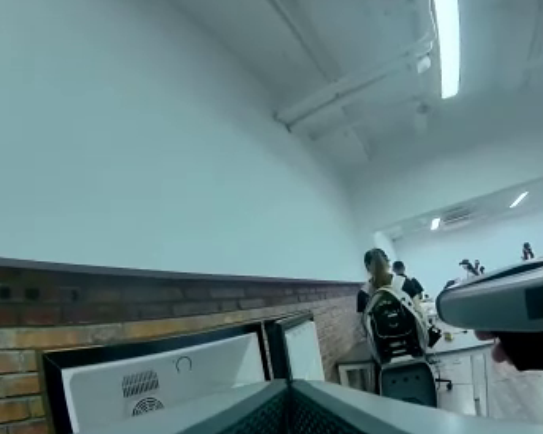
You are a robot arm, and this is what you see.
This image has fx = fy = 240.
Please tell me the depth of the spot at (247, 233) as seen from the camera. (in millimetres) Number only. 1099
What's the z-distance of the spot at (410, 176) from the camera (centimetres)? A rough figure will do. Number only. 290
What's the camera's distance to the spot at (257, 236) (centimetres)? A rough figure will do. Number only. 115
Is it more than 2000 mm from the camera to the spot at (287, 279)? nope
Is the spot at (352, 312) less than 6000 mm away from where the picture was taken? yep
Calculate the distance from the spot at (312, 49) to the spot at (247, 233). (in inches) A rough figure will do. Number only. 63
